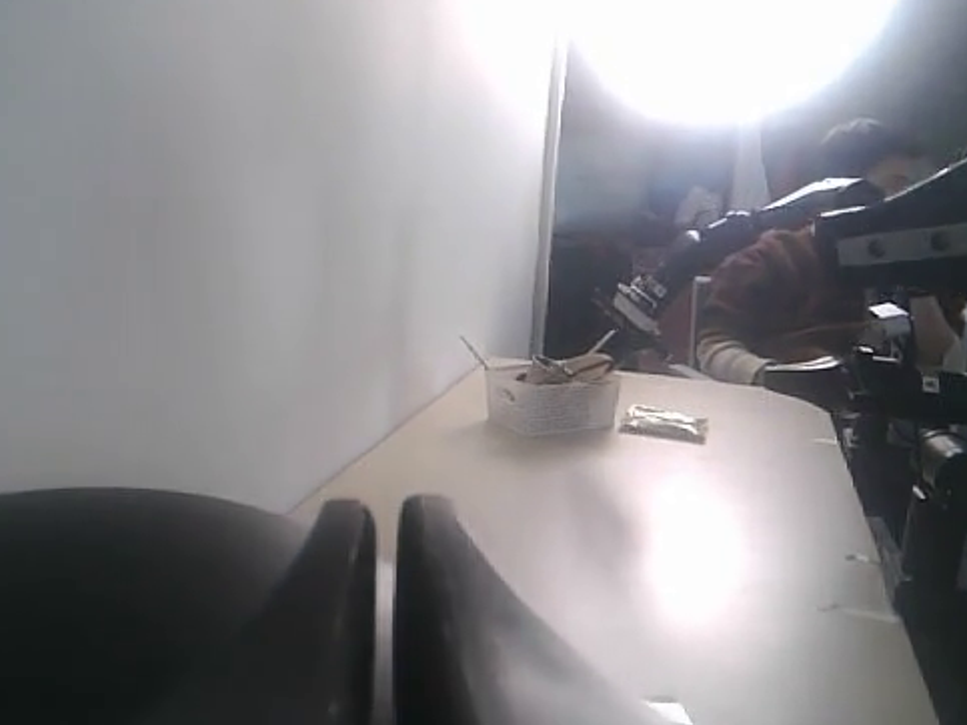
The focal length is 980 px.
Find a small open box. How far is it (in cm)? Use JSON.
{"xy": [551, 399], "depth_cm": 134.8}
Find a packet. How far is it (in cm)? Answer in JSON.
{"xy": [663, 425], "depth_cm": 140.5}
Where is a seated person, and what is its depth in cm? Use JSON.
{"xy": [793, 291], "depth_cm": 181.9}
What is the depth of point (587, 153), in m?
2.297
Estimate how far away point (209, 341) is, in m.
0.869
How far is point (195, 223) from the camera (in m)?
0.829
